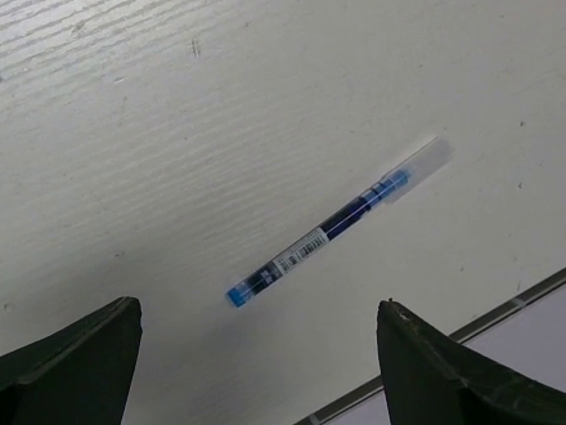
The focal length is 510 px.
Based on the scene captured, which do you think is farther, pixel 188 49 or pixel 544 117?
pixel 544 117

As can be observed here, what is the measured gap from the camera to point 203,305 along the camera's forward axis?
0.25 m

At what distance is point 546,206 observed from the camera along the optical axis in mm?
311

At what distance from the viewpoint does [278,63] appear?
244 millimetres

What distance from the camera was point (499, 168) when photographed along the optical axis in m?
0.29

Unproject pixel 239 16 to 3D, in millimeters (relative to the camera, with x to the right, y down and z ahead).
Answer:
(-19, -88, 235)

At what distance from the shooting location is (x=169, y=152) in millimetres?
234

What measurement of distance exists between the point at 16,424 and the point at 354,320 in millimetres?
222

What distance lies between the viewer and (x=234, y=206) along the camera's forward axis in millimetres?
248

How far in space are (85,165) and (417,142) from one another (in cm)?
16.8

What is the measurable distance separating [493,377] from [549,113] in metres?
0.26

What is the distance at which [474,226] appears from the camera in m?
0.30

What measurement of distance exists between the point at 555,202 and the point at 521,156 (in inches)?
1.63

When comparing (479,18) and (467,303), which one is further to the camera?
(467,303)

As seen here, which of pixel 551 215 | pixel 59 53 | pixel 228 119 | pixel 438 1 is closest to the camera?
pixel 59 53

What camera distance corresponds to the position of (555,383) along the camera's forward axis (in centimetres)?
34.0

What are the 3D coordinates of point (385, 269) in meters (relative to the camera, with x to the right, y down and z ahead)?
(0.057, 0.032, 0.282)

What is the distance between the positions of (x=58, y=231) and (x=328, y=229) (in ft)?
0.42

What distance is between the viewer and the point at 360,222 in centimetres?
27.2

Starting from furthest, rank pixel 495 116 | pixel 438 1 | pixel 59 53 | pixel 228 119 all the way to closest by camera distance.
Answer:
pixel 495 116 → pixel 438 1 → pixel 228 119 → pixel 59 53

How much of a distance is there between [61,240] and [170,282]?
5.4cm

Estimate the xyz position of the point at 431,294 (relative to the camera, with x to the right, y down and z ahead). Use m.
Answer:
(0.087, 0.048, 0.295)

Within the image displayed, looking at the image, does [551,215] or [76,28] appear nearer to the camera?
[76,28]
